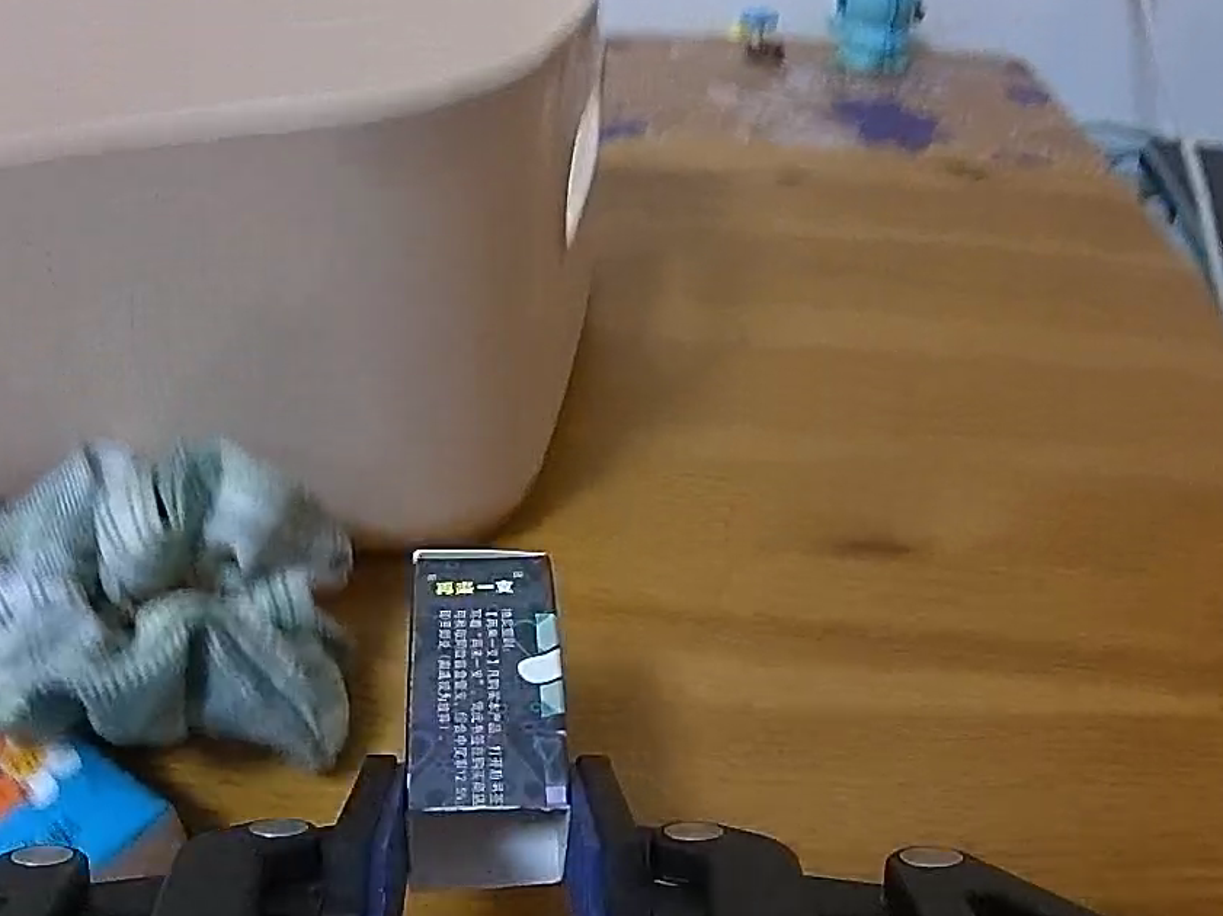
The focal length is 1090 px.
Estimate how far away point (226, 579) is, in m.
0.214
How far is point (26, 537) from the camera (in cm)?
22.4
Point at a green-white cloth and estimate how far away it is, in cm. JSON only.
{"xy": [146, 607], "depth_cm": 21.0}
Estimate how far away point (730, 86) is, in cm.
53.5
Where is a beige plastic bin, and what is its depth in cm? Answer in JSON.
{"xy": [275, 199], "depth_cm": 19.6}
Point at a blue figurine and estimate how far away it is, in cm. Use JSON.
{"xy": [880, 3], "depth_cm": 52.2}
